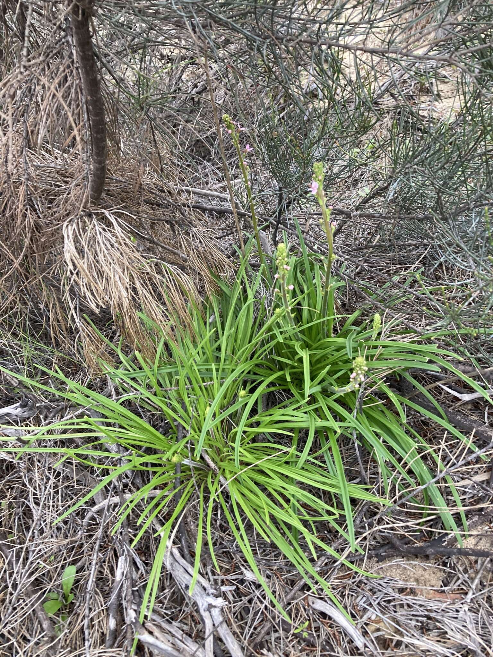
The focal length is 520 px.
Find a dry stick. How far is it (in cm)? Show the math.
Pixel: (220, 145)
Edges: (188, 27), (244, 255)
Apparent size = √((244 − 188)² + (255 − 27)²) = 235 px
True size ≈ 30.1 cm
Distance = focal length × true size / apparent size = 520 × 30.1 / 235 = 66.6 cm
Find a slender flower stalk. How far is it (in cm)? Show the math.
Pixel: (330, 242)
Edges: (319, 162), (331, 336)
Apparent size = √((331 − 319)² + (336 − 162)²) = 174 px
True size ≈ 18.6 cm
Distance = focal length × true size / apparent size = 520 × 18.6 / 174 = 55.6 cm
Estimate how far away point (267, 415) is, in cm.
69.8
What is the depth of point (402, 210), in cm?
81.2
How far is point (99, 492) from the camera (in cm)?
68.8
